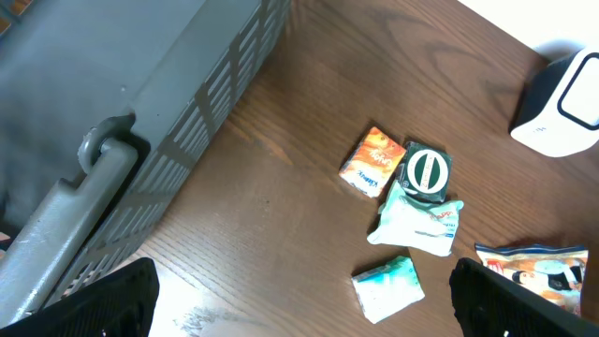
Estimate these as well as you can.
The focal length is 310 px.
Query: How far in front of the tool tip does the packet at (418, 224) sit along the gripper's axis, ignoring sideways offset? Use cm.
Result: Around 22.8 centimeters to go.
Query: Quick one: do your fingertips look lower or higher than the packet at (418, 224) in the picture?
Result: The fingertips are lower in the picture.
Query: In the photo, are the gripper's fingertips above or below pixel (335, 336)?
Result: In the photo, the gripper's fingertips are above pixel (335, 336).
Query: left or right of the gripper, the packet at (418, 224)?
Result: right
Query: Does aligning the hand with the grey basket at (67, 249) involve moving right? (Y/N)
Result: N
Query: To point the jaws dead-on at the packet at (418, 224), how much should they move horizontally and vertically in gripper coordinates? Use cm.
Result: Move 14.1 centimeters right and 14.8 centimeters down.
